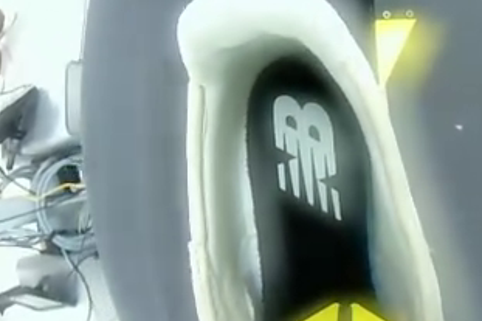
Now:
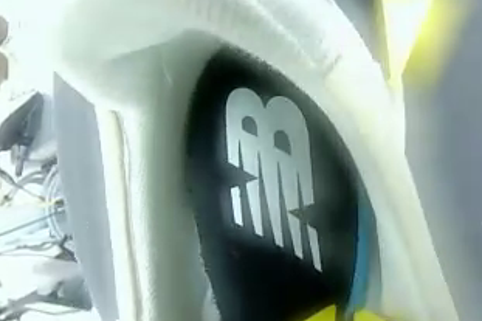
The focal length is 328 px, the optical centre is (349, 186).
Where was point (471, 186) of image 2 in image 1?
[440, 171]
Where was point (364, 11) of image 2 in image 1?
[362, 36]
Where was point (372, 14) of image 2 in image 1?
[369, 40]
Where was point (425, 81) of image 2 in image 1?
[405, 90]
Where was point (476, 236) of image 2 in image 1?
[444, 211]
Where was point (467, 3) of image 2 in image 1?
[440, 32]
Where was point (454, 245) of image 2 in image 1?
[426, 218]
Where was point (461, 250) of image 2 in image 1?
[432, 222]
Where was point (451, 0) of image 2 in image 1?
[428, 30]
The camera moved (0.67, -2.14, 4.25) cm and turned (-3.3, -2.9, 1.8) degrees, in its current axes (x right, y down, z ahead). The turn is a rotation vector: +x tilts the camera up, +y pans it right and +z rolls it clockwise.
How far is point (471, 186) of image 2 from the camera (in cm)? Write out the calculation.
In image 1: (440, 171)
Lens distortion: too large to triangulate
Depth ≈ 14.0 cm
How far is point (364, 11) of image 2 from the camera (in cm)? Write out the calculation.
In image 1: (362, 36)
Lens distortion: too large to triangulate
Depth ≈ 13.1 cm
